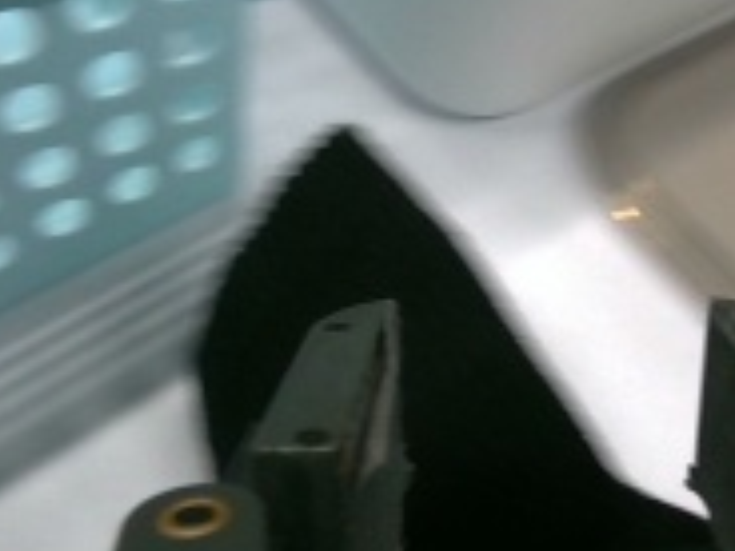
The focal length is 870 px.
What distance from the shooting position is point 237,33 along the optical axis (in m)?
0.167

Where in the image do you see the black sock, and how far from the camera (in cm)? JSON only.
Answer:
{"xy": [437, 429], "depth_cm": 17.6}

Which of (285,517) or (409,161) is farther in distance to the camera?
(409,161)

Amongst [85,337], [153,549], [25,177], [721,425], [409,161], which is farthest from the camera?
[409,161]

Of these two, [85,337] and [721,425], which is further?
[85,337]

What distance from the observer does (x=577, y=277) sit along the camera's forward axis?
0.679 ft

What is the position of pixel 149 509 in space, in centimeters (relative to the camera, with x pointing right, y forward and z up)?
(-1.7, 7.2, -1.9)

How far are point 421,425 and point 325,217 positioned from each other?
0.057m

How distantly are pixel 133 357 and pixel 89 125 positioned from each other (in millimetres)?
50

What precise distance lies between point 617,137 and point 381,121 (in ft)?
0.210

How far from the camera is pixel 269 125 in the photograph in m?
0.224

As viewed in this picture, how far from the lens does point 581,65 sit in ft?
0.742

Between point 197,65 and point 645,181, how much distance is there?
0.120 metres

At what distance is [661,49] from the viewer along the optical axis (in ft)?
0.819

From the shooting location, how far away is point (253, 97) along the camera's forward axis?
22.9 cm

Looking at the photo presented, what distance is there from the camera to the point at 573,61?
0.727ft

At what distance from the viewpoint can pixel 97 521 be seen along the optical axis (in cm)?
16.6

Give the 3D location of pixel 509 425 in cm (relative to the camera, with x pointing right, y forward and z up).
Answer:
(3.0, 17.8, -3.1)
